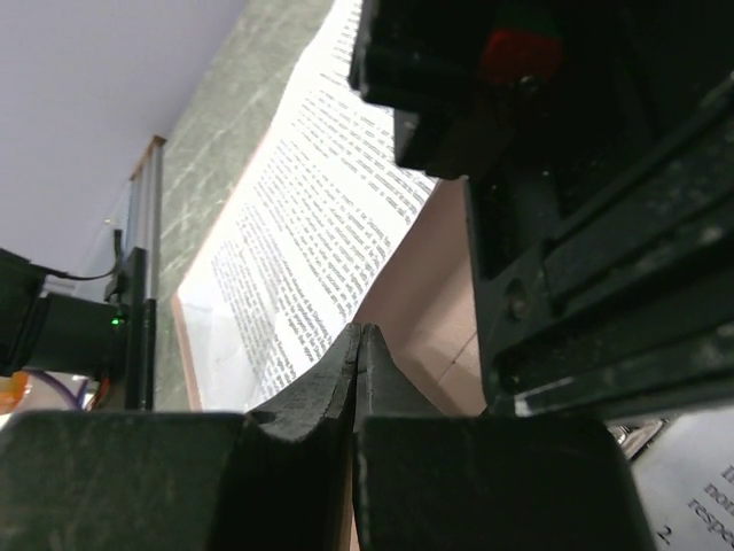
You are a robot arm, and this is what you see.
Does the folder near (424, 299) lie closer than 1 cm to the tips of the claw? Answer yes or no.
No
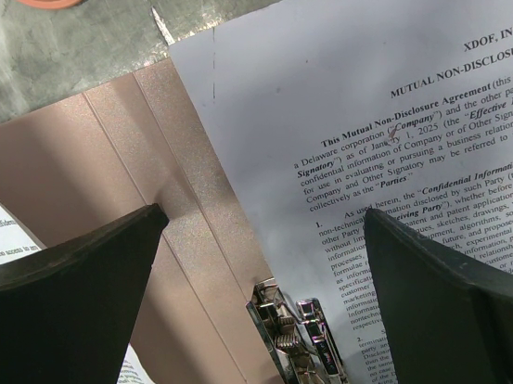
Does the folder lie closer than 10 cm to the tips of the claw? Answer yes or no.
Yes
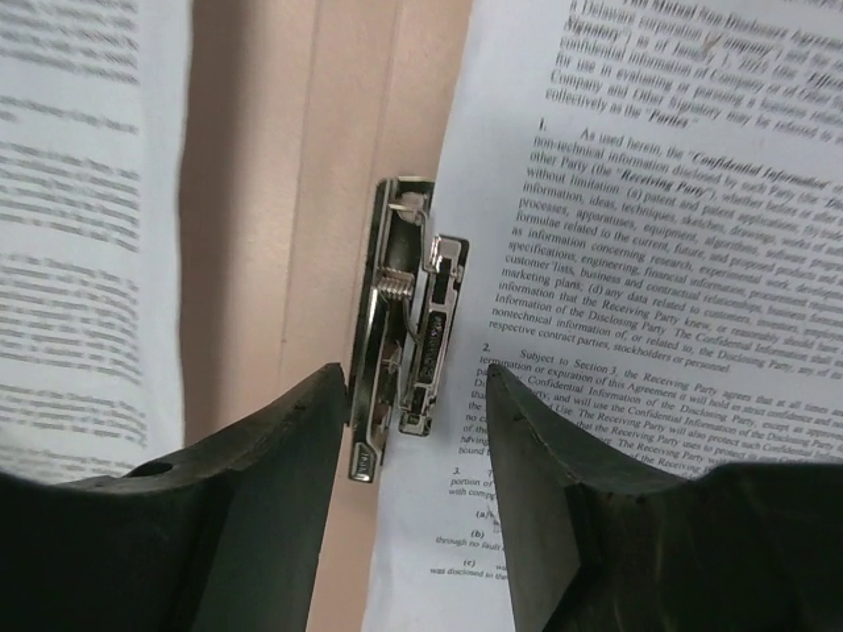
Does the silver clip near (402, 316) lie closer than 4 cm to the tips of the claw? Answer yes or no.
Yes
